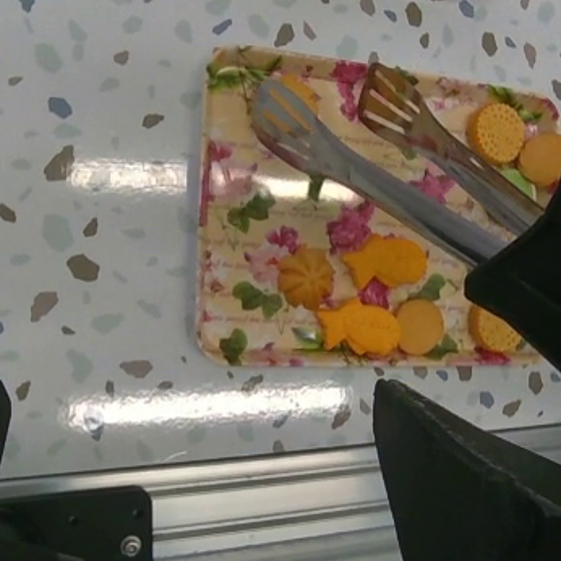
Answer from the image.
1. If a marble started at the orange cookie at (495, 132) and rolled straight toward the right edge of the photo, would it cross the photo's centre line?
no
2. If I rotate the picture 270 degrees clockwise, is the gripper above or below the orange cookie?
below
